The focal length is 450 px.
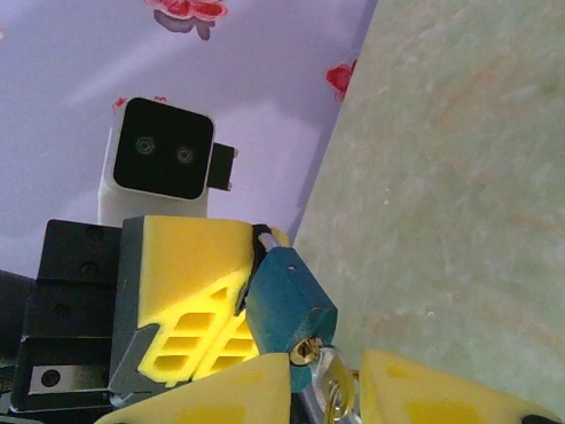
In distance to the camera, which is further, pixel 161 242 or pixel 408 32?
pixel 408 32

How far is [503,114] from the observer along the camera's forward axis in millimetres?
274

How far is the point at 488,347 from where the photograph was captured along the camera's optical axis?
9.51 inches

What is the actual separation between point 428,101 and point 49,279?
0.307 metres

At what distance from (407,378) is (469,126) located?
268mm

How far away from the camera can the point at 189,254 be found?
0.419 feet

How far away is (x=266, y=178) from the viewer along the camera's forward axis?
648 mm

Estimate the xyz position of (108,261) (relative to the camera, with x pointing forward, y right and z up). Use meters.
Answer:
(0.182, -0.068, -0.020)

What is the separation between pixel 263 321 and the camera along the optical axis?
0.382 ft

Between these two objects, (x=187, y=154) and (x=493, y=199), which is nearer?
(x=187, y=154)

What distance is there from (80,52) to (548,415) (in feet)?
2.001

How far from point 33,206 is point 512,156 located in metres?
0.568

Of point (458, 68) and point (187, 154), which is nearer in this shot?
point (187, 154)

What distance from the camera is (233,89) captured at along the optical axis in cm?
60.4

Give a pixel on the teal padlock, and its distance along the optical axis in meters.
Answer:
(291,298), 0.107 meters

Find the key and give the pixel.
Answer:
(332, 378)

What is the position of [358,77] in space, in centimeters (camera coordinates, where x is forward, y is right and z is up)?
(52.2, 9.0, 16.1)

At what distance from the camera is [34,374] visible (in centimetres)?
16.5

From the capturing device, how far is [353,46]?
621 mm
